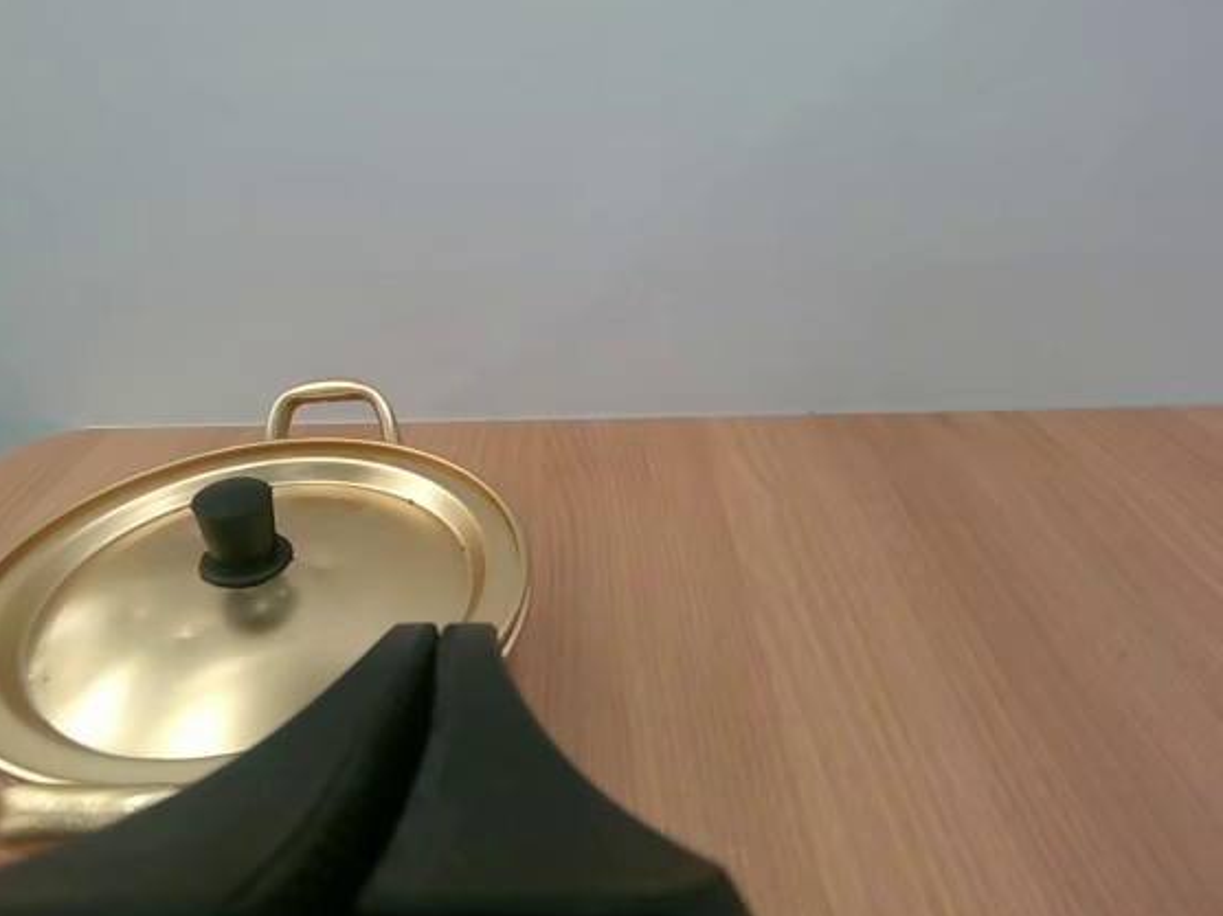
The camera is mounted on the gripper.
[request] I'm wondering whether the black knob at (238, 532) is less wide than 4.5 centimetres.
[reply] yes
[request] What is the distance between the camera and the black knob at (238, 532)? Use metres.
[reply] ~0.238 metres
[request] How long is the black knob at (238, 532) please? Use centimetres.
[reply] ~3.2 centimetres
